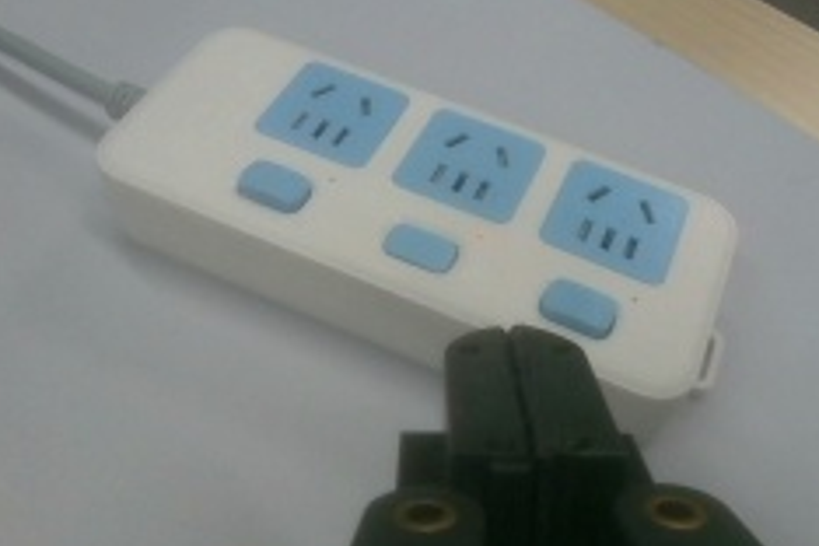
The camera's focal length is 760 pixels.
Tip to tip, the power strip at 418,211 measures about seventeen centimetres.
The camera is separated from the power strip at 418,211 by twenty centimetres.
